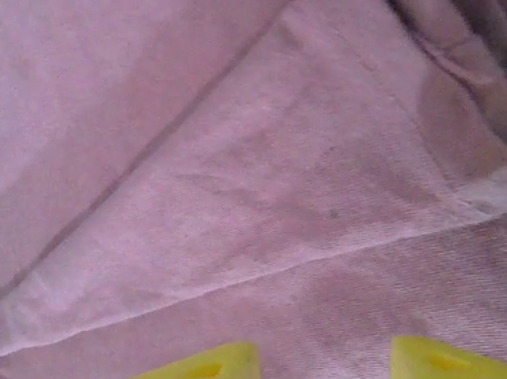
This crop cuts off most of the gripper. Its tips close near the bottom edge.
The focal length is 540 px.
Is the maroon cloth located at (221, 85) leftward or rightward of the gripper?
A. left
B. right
A. left
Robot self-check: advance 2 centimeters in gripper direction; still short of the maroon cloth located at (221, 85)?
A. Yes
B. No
A. Yes
